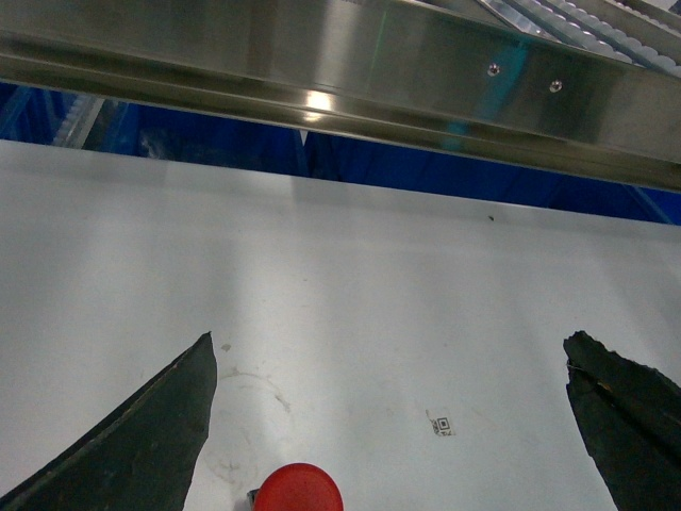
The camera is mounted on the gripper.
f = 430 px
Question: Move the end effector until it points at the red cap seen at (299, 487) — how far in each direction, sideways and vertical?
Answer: 1.1 in left, then 4.0 in down

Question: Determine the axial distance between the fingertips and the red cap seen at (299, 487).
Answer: roughly 1.3 in

